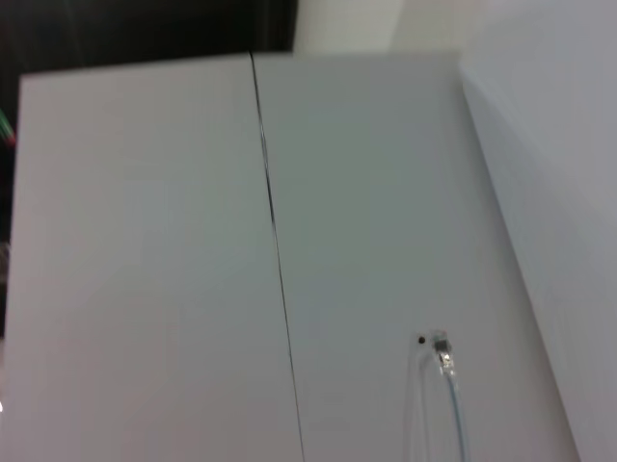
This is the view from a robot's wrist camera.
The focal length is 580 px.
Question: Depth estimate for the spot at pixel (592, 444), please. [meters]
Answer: 0.701

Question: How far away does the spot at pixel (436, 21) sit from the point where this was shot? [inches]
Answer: 47.5

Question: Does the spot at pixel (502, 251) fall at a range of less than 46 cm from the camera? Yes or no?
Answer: No.

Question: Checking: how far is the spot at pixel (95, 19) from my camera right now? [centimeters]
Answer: 243.9

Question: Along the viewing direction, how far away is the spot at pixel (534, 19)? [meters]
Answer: 0.785

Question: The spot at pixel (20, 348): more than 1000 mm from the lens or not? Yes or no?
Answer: No.

